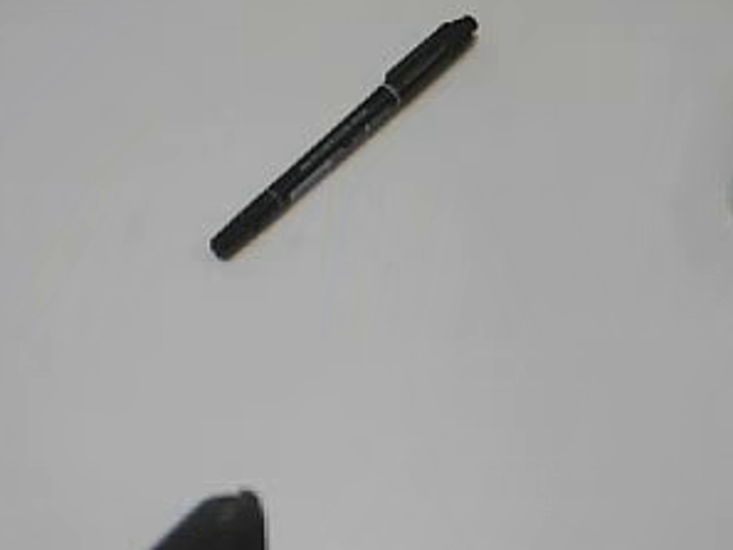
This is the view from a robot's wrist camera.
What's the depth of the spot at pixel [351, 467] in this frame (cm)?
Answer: 38.0
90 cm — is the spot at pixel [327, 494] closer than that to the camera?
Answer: Yes
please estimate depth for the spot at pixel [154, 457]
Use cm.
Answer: 38.7
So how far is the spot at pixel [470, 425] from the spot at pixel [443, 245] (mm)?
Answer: 71
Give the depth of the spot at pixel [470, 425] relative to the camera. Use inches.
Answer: 15.1
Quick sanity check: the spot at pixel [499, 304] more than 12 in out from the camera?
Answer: Yes
